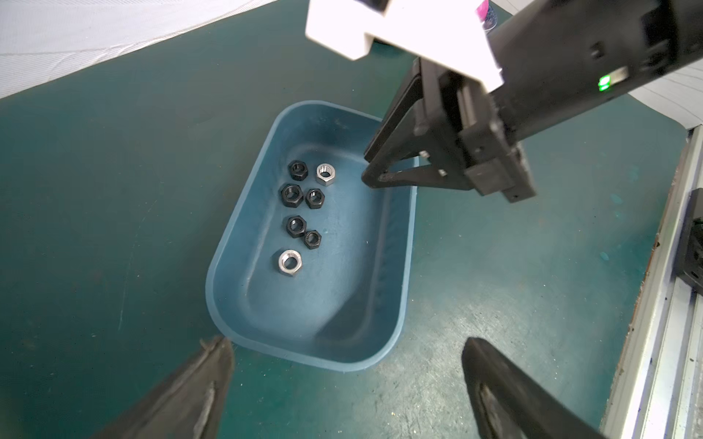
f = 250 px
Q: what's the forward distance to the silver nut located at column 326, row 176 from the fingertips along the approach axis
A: Approx. 0.240 m
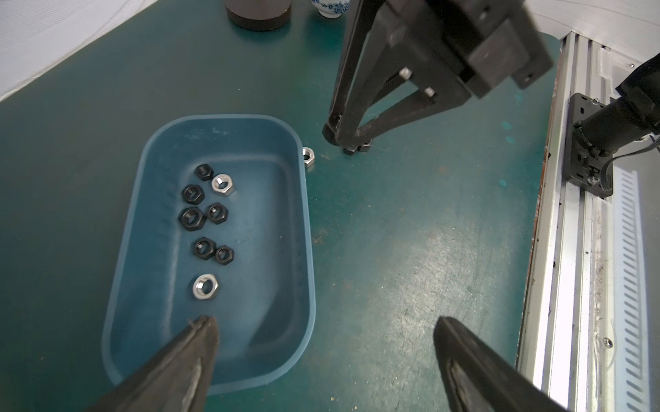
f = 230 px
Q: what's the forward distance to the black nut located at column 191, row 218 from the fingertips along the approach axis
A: Approx. 0.170 m
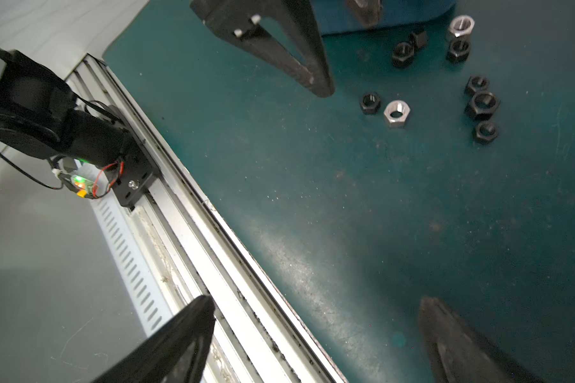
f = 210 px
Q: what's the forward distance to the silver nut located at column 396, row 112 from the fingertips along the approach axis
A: Approx. 0.193 m
